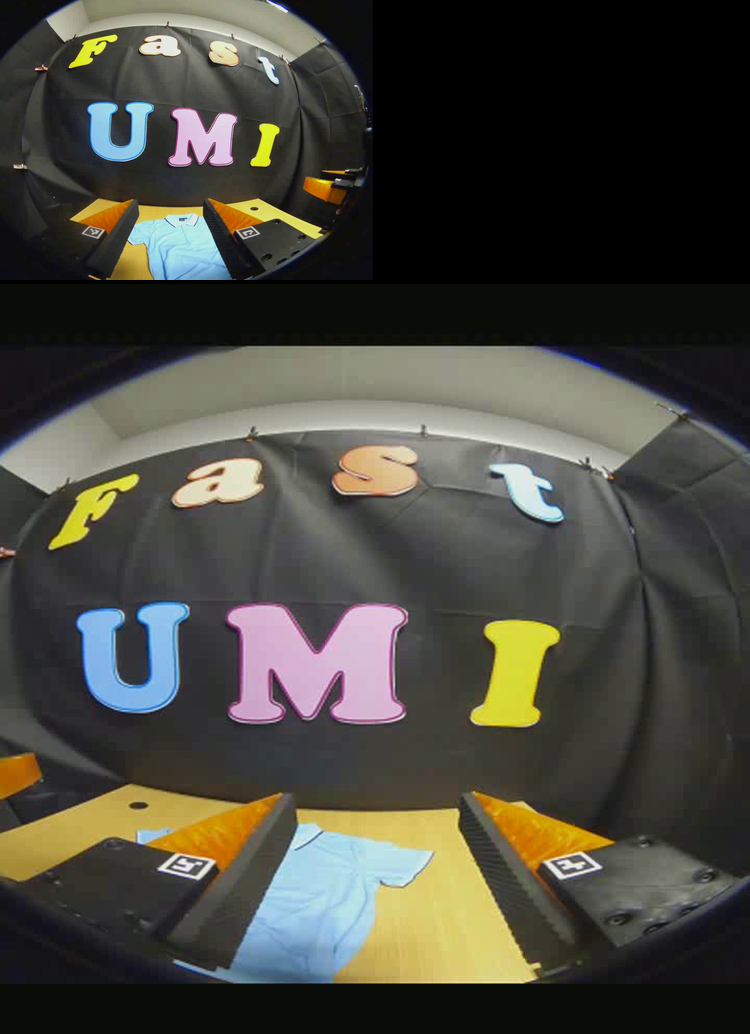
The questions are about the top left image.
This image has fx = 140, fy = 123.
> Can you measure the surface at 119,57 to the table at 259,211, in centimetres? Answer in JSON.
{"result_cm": 129.7}
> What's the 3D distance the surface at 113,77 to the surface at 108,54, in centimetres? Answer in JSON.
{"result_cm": 21.8}
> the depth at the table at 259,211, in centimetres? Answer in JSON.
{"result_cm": 60.9}
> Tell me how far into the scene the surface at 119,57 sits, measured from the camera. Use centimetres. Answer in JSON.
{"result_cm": 53.8}
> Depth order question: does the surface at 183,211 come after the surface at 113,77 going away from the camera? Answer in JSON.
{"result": true}
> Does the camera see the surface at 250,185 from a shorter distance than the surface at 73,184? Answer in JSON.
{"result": false}
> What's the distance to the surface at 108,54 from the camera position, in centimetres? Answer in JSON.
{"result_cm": 51.8}
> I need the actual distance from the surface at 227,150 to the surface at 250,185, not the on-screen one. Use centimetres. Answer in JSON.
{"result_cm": 33.8}
